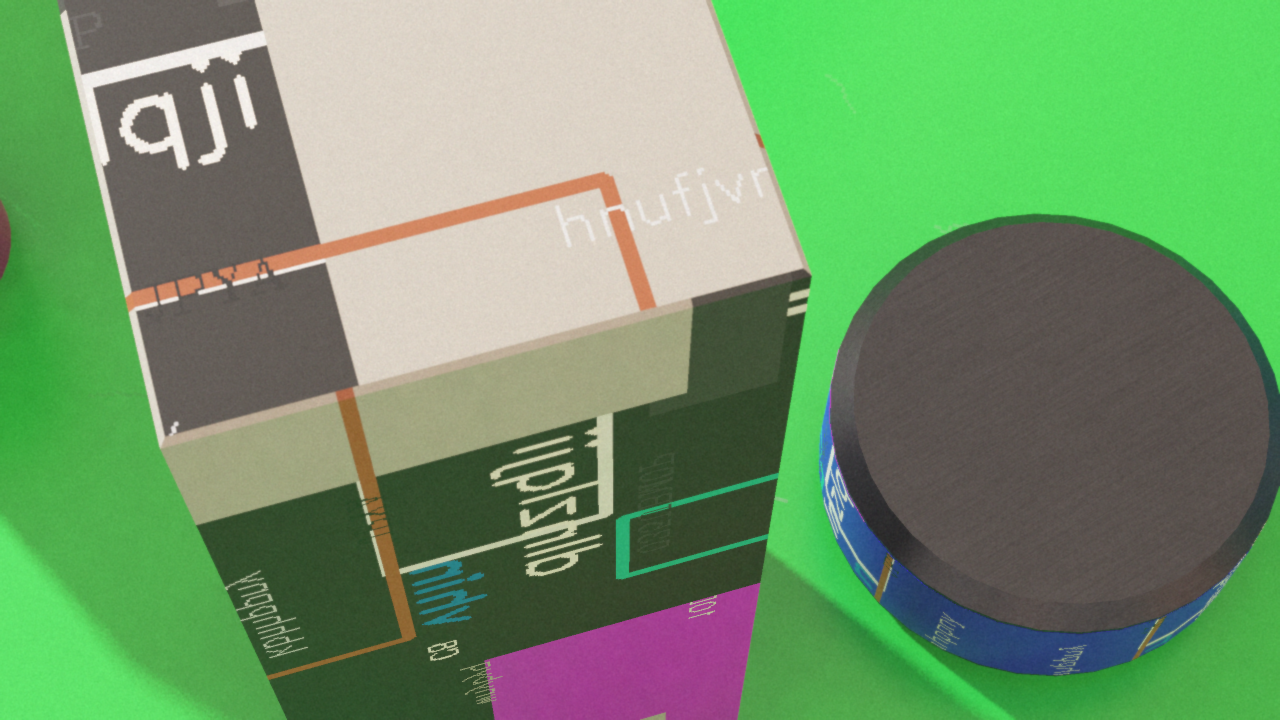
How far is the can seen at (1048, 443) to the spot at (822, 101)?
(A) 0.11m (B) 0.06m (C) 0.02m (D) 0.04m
A
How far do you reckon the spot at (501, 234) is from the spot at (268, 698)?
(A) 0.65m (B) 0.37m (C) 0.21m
C
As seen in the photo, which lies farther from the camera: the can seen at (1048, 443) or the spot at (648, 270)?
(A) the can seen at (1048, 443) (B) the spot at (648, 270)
A
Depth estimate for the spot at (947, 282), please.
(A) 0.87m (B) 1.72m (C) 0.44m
C
